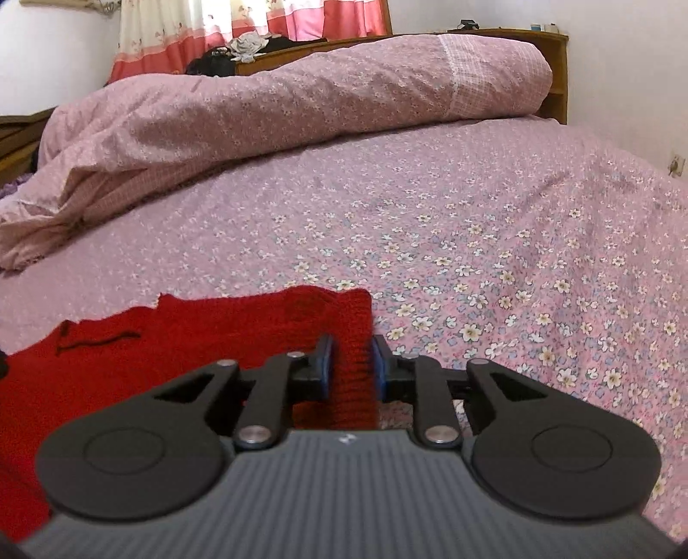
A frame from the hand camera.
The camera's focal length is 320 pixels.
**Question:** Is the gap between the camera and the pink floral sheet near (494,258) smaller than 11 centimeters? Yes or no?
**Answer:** no

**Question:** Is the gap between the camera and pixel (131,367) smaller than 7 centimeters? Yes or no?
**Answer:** no

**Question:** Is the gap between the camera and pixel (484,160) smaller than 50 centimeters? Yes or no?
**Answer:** yes

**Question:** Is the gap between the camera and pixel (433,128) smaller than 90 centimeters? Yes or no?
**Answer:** yes

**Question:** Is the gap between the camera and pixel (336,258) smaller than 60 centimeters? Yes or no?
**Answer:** yes

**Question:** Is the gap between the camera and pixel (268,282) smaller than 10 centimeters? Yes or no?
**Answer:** no

